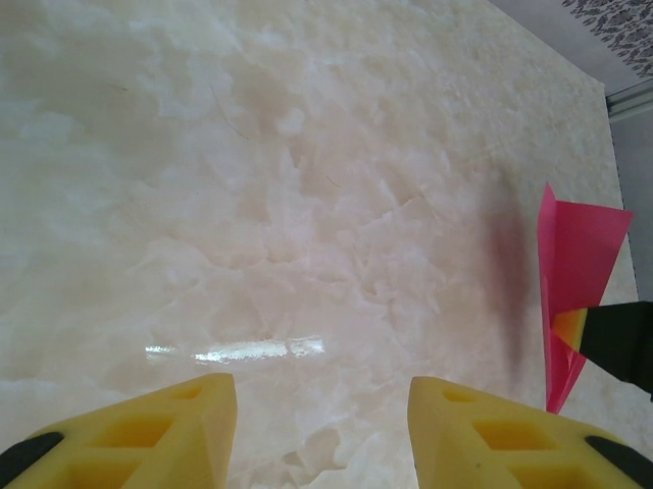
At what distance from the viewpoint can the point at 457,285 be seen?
33.8cm

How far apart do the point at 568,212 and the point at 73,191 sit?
1.174 ft

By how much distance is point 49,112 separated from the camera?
181 millimetres

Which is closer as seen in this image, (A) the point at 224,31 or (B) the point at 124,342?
(B) the point at 124,342

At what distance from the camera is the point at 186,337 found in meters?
0.202

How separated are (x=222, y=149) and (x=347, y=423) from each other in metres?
0.183

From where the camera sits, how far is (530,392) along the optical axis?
0.379 meters

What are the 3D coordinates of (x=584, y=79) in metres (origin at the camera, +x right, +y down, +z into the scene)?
(0.400, -0.255, 0.601)

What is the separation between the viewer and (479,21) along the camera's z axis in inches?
17.01

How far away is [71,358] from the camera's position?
172 millimetres

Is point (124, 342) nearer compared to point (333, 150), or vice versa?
point (124, 342)

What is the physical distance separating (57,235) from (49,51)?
0.087 metres

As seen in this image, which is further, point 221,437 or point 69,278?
point 69,278

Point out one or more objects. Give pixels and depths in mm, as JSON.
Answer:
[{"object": "paper", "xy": [576, 256], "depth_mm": 319}]

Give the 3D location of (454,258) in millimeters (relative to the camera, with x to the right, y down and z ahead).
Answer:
(115, 9, 342)

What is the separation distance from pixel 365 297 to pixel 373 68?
182mm

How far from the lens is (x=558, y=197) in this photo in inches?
18.99

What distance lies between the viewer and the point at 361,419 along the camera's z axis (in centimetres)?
25.8
